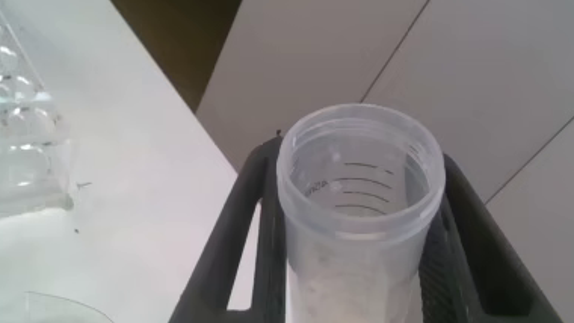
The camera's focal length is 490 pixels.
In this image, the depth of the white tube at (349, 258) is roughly ten centimetres.
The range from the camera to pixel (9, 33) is forty-one centimetres.
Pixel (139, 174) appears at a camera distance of forty-five centimetres.
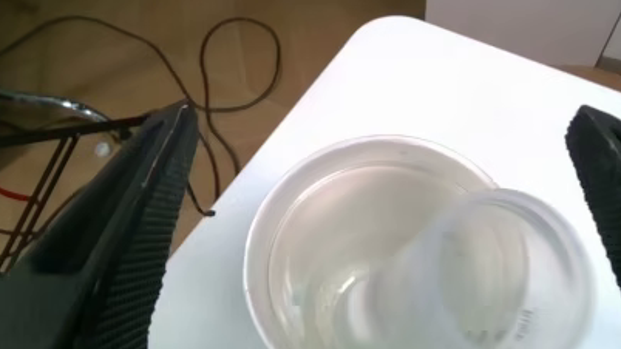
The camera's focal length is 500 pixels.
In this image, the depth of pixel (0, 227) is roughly one hundred twenty centimetres.
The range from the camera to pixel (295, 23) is one hundred thirty-nine centimetres.
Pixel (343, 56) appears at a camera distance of twenty-nine centimetres.
